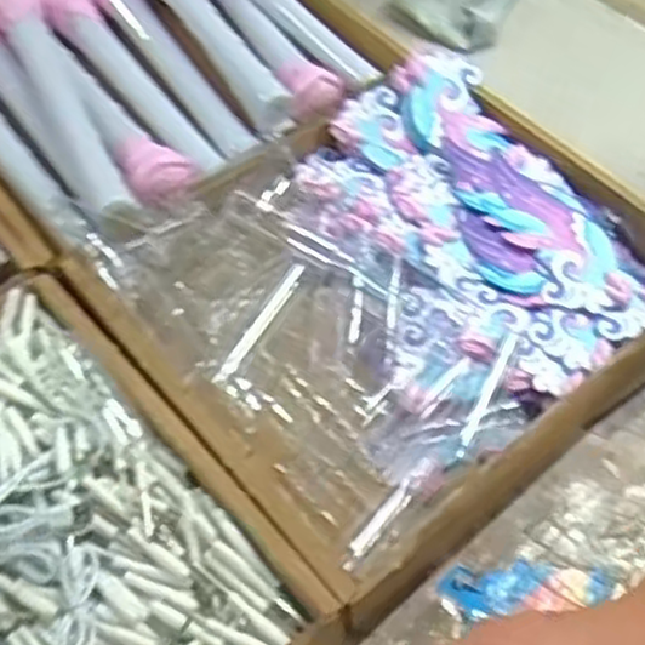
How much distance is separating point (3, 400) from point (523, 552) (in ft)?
1.206

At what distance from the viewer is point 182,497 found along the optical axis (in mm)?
607

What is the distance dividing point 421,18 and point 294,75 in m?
0.174

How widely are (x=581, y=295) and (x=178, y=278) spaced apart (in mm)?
302

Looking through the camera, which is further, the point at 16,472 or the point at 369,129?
the point at 369,129

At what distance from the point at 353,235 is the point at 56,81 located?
1.030 ft

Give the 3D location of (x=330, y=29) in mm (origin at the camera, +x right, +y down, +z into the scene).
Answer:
(7, -280, 850)

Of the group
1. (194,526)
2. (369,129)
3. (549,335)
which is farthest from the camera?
(369,129)

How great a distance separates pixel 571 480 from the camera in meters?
0.630

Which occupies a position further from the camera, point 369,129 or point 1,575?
point 369,129

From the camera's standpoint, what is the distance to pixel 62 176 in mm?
779

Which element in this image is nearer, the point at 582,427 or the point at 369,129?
the point at 582,427

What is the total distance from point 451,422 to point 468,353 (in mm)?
51

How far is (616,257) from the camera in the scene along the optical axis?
2.255 feet

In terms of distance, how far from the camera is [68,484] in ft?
2.028

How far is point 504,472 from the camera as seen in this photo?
590 mm

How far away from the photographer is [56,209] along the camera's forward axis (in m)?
0.723

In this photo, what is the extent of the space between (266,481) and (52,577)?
14.3 centimetres

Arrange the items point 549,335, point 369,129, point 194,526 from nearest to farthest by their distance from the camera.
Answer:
point 194,526 → point 549,335 → point 369,129

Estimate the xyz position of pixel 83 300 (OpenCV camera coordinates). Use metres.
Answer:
(-0.175, -0.018, 0.687)

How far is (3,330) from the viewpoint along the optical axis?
0.695 meters

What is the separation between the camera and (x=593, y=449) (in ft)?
2.101

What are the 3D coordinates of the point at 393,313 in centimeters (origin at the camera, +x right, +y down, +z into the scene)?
(5.2, -0.7, 66.5)
